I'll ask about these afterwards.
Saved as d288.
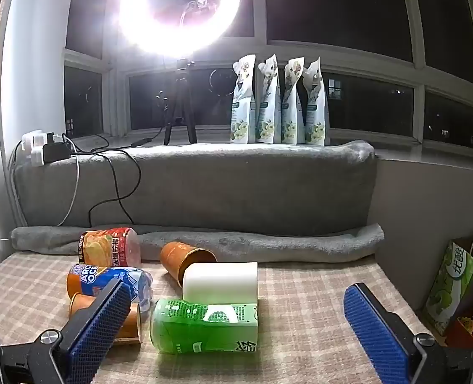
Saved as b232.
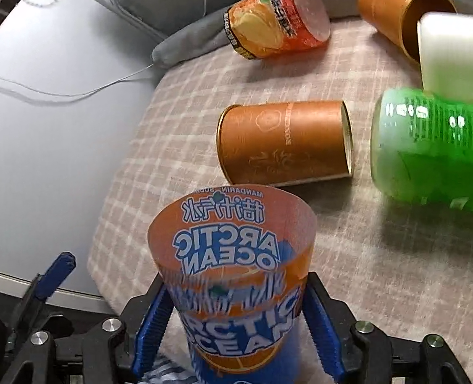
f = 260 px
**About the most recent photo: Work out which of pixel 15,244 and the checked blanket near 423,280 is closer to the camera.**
Looks like the checked blanket near 423,280.

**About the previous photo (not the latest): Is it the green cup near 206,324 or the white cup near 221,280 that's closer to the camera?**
It's the green cup.

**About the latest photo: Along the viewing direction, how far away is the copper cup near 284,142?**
The copper cup near 284,142 sits about 15.7 cm away.

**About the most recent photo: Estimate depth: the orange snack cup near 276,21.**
I'd say 21.0 cm.

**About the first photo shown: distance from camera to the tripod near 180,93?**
Maybe 51.9 cm.

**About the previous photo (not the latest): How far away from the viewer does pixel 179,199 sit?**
That's 48.0 cm.

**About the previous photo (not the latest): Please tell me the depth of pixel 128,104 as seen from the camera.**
Approximately 117.7 cm.

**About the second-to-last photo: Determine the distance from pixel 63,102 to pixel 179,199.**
Around 64.0 cm.

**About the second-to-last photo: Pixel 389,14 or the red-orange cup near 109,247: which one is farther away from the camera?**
Pixel 389,14 sits farther back.

